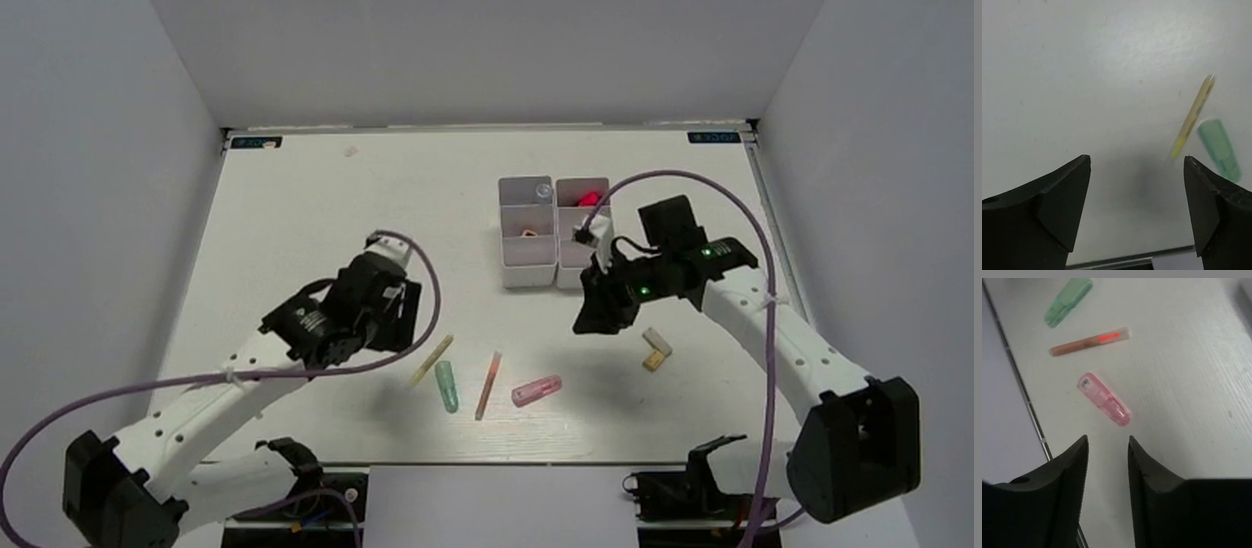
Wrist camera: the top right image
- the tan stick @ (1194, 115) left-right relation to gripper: right
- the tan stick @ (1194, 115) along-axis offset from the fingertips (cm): 10
